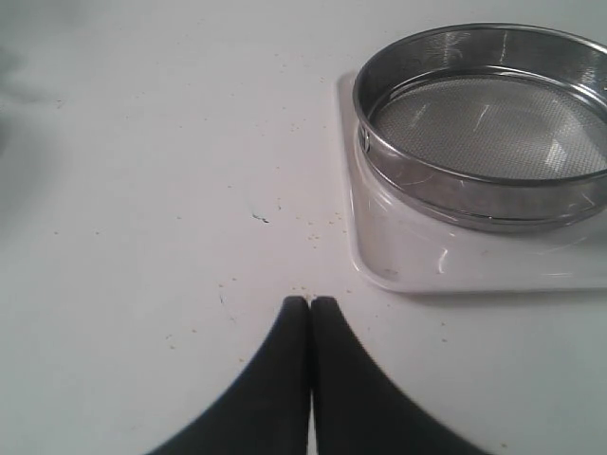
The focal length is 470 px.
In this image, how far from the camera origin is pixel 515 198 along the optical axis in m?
0.273

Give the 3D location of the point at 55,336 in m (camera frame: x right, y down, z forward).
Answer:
(-0.138, 0.073, 0.265)

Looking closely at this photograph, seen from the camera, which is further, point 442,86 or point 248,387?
point 442,86

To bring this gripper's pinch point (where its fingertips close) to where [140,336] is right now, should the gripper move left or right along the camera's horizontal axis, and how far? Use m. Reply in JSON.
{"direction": "left", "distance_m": 0.092}

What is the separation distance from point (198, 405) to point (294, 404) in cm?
18.2

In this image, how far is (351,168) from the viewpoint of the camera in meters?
0.359

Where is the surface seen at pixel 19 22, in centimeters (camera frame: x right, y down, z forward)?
(-35.7, -23.3, 59.5)

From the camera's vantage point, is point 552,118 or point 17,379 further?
point 552,118

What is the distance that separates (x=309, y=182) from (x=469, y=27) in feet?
0.651

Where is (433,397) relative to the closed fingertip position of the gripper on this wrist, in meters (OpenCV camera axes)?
(0.063, 0.062, 0.112)

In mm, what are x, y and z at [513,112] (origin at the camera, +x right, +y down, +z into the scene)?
(176, -78, 391)

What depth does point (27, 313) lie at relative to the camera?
0.277 meters

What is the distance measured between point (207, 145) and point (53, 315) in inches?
6.92

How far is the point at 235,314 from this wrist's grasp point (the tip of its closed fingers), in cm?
15.9

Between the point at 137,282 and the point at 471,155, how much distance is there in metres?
0.258

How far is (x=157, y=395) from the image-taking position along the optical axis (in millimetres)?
238

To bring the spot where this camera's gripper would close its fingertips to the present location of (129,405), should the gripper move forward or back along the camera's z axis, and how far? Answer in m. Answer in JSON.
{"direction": "forward", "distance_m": 0.115}

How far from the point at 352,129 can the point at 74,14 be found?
43.3 cm

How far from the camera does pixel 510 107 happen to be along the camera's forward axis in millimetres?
396

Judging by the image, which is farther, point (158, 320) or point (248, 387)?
point (158, 320)

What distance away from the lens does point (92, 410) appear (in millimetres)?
233

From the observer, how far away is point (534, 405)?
0.228m

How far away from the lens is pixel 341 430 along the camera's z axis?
6.4 cm

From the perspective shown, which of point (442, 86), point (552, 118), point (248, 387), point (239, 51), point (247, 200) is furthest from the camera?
point (239, 51)

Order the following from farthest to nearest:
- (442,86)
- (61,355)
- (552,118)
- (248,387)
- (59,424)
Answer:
(442,86), (552,118), (61,355), (59,424), (248,387)

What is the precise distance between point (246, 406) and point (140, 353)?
20.7 centimetres

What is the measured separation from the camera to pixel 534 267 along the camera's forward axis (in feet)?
0.936
